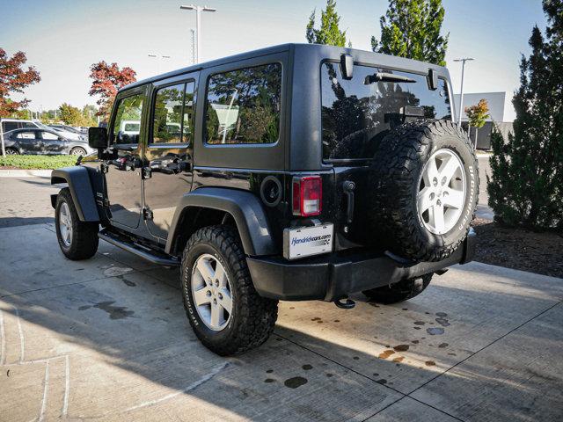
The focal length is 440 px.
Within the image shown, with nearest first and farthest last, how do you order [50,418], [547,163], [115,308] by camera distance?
[50,418] → [115,308] → [547,163]

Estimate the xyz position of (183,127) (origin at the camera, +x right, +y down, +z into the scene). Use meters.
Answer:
(-0.78, -0.67, 3.49)

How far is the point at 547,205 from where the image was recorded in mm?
6047

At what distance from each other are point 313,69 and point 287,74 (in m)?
0.16

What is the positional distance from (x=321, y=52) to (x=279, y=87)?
0.32m

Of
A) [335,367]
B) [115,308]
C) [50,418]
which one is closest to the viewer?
[50,418]

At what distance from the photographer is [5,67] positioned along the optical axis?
20.8 meters

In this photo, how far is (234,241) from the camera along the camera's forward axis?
110 inches

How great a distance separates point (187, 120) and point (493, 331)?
2896 millimetres

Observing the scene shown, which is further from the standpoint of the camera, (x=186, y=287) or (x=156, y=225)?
(x=156, y=225)

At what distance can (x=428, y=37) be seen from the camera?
34.7 ft

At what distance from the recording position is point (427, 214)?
2807 millimetres

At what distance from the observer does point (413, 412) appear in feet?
7.89

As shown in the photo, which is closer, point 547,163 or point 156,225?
point 156,225

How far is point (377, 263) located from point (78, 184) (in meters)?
3.66

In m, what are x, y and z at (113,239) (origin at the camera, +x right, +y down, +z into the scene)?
(-1.75, 0.30, 4.57)

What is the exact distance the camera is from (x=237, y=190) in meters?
2.88

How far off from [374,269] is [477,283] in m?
2.40

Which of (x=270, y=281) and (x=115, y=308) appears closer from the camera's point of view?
(x=270, y=281)

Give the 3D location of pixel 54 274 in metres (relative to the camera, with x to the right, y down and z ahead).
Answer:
(-2.48, 0.70, 4.78)

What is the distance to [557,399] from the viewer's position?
2.53 meters

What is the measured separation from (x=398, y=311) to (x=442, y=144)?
5.74 ft

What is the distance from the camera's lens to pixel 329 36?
1394cm
